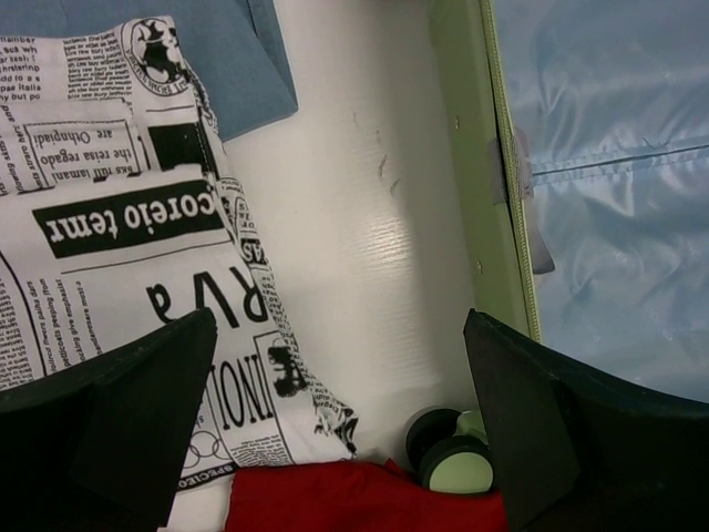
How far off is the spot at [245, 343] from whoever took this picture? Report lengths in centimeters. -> The depth is 28.8 centimetres.
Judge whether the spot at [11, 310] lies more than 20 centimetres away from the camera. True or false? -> True.
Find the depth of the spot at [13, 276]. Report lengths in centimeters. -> 26.2 centimetres, roughly.
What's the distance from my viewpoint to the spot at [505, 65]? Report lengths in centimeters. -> 30.7 centimetres, roughly.
